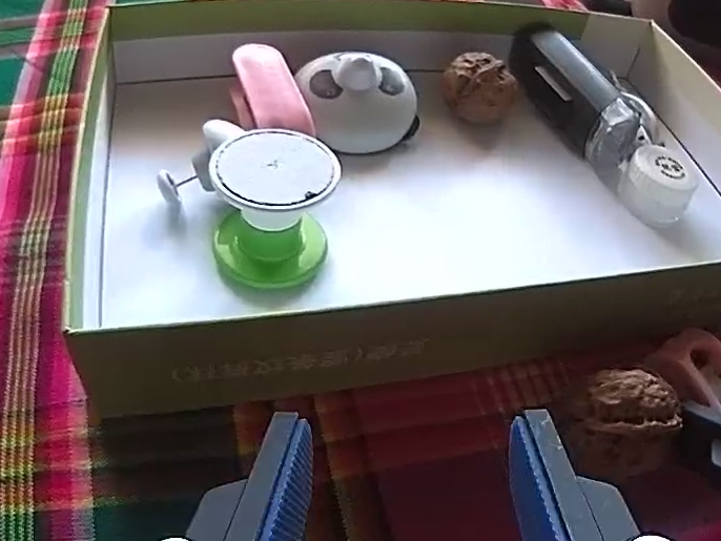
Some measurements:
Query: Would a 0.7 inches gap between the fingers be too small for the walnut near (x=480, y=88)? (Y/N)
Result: Y
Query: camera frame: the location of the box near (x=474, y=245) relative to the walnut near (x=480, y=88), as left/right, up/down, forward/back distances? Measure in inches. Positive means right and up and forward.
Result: [0, -2, -1]
